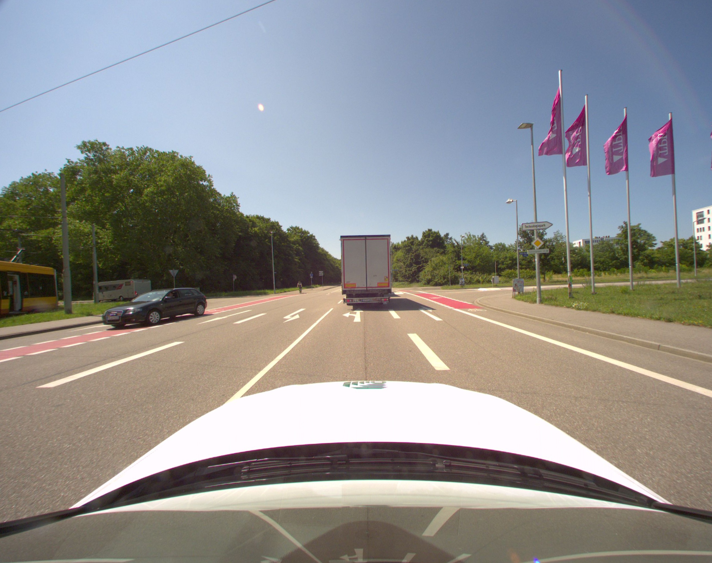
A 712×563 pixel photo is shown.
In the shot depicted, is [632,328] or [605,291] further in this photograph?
[605,291]

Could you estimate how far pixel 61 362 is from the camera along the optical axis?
5.34m

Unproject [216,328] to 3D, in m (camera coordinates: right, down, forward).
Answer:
(-4.83, 1.60, 8.91)

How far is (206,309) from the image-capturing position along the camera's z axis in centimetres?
1373

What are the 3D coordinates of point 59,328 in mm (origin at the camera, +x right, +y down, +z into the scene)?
(-12658, 2016, 11191)

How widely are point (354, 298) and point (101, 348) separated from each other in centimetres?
1104

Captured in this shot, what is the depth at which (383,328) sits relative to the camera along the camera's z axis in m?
8.48

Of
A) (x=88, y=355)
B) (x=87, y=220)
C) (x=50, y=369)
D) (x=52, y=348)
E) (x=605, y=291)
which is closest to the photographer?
(x=50, y=369)

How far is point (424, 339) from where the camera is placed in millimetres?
6691

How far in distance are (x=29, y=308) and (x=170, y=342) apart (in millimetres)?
18511

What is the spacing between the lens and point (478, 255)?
44.3 metres

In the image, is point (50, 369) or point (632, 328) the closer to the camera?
point (50, 369)

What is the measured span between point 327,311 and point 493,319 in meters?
7.34

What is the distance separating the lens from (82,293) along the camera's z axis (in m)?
41.9

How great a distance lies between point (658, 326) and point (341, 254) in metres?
11.0

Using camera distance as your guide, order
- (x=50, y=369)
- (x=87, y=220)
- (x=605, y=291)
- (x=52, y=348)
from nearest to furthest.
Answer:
(x=50, y=369) → (x=52, y=348) → (x=605, y=291) → (x=87, y=220)

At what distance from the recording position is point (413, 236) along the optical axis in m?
63.8

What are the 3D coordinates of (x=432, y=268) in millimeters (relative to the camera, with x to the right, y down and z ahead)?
(12005, -1925, 44787)

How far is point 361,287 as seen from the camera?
43.3 feet

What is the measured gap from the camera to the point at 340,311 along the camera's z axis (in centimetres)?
1292

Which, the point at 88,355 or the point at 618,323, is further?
the point at 618,323

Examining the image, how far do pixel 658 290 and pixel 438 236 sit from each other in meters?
43.6

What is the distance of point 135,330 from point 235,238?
39.5m
